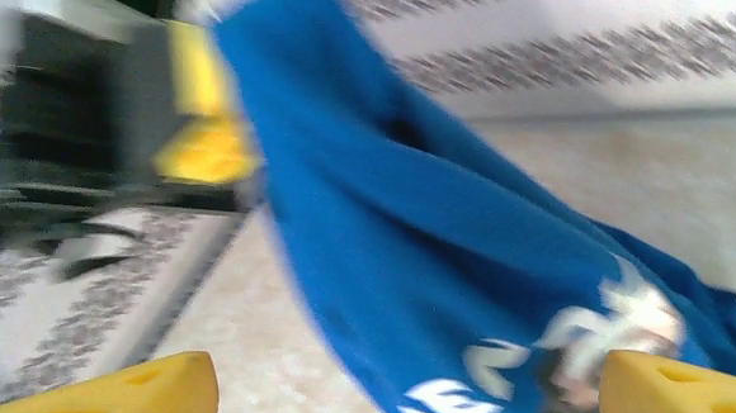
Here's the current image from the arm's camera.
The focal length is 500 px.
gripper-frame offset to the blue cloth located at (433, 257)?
right by 0.9cm, down by 2.5cm and forward by 7.7cm
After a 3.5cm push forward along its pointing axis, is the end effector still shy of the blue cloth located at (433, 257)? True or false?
true
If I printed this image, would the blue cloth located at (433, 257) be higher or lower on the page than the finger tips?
higher
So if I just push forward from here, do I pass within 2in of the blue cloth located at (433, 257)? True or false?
true
